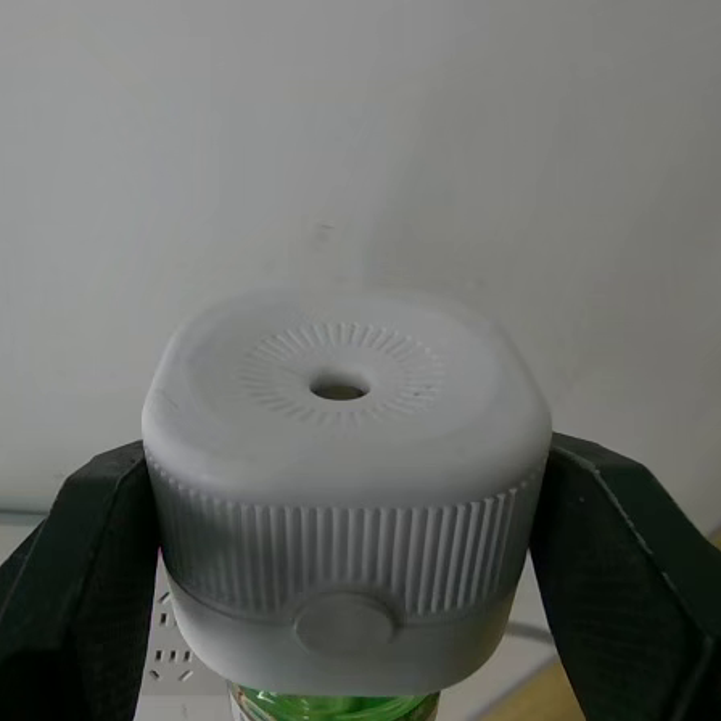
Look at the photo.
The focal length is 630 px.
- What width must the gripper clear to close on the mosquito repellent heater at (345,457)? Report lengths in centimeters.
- The mosquito repellent heater at (345,457) measures 4.8 cm across.
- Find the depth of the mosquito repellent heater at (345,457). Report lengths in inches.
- In this image, the depth of the mosquito repellent heater at (345,457) is roughly 2.9 in.
